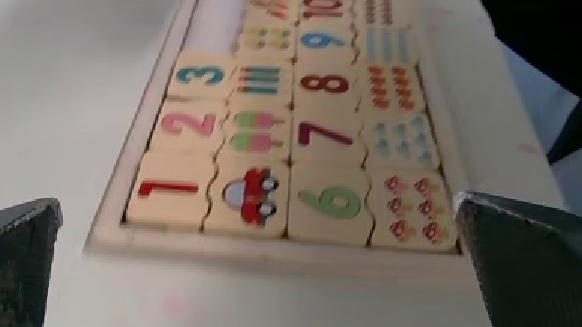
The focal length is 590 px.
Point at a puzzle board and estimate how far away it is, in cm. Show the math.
Location: (291, 132)
Edge pixels: (135, 116), (453, 137)
Size in the image = √((453 - 135)² + (137 - 116)²) = 319 px
True size ≈ 13.2 cm
Depth = focal length · true size / size in the image = 590 · 13.2 / 319 = 24.4 cm
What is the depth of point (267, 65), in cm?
27.7
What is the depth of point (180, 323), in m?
0.181
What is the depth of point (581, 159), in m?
0.417
